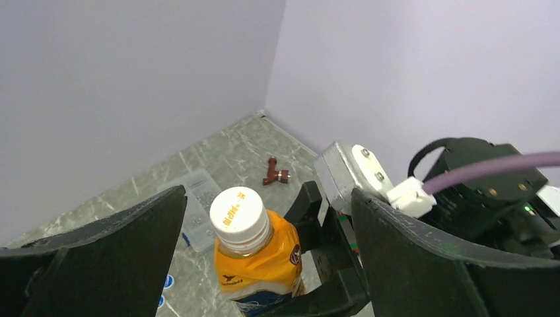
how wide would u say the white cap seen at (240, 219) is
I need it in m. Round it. approx. 0.03 metres
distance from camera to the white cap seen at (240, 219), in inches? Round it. approx. 6 inches
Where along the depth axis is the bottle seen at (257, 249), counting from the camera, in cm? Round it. approx. 16 centimetres
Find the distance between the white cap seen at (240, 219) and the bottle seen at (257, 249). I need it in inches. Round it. approx. 1 inch
